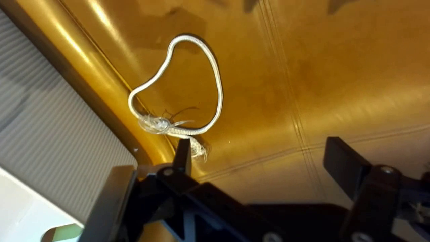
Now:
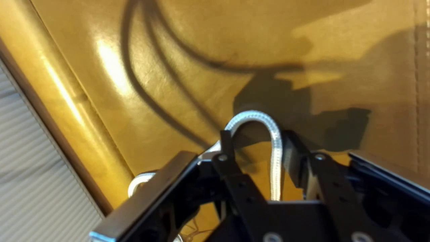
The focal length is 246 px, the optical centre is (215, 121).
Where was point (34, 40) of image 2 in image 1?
[55, 17]
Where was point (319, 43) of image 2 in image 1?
out of view
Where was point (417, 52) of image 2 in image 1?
out of view
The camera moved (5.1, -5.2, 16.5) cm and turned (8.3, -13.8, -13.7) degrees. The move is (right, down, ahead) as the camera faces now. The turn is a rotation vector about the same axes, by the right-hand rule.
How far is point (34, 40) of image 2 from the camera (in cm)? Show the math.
Match in image 1: (55, 17)
Lens distortion: small
With the camera's turn undone = (55, 17) rotated by (-8.3, 13.8, 13.7) degrees = (154, 42)
Parallax in x = 154 − 34 = 120 px
Pixels from centre = 154 − 215 = -61 px
Depth = (focal length × move right − pixels from centre × move ahead) ÷ parallax = (246 × 5.1 − (-61) × 16.5) ÷ 120 = (1254.6 − (-1006.5)) ÷ 120 = 2261.1 ÷ 120 = 18.8 cm
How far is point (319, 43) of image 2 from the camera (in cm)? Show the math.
Match in image 1: out of view, so can't triangulate
Depth ≈ 13.3 cm
